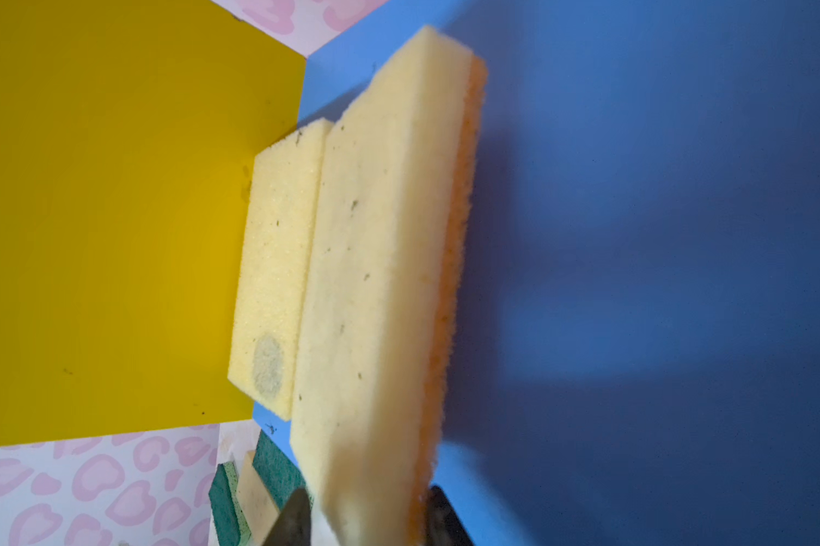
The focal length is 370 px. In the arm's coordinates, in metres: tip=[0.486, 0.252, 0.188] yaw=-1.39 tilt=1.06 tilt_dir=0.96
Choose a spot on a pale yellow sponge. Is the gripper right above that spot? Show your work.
Pale yellow sponge: at (285, 182)
Going straight down, the gripper lands at: (360, 507)
Offset right in the image ≈ -0.059 m
Offset up in the image ≈ 0.111 m
Image right, in the arm's axes = (cos(yaw), sin(yaw)) = (cos(-1.39), sin(-1.39)) = (0.180, -0.984)
Image up, in the arm's axes = (-sin(yaw), cos(yaw)) = (0.984, 0.180)
Move = offset right · image right + offset up · image up = -0.059 · (0.180, -0.984) + 0.111 · (0.984, 0.180) = (0.099, 0.078) m
Target = tip + move = (0.486, 0.252) + (0.099, 0.078) = (0.585, 0.330) m
Length of the move = √(0.099² + 0.078²) = 0.126 m
Lined up (within 0.02 m)? 0.126 ≥ 0.02, so no
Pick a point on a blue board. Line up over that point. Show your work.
Blue board: at (662, 475)
Going straight down, the gripper lands at: (360, 507)
Offset right in the image ≈ 0.057 m
Offset up in the image ≈ 0.013 m
Image right, in the arm's axes = (cos(yaw), sin(yaw)) = (cos(-1.39), sin(-1.39)) = (0.180, -0.984)
Image up, in the arm's axes = (-sin(yaw), cos(yaw)) = (0.984, 0.180)
Move = offset right · image right + offset up · image up = 0.057 · (0.180, -0.984) + 0.013 · (0.984, 0.180) = (0.023, -0.054) m
Target = tip + move = (0.486, 0.252) + (0.023, -0.054) = (0.509, 0.198) m
Length of the move = √(0.023² + (-0.054)²) = 0.059 m
Lined up before the move (within 0.02 m)? 0.059 ≥ 0.02, so no
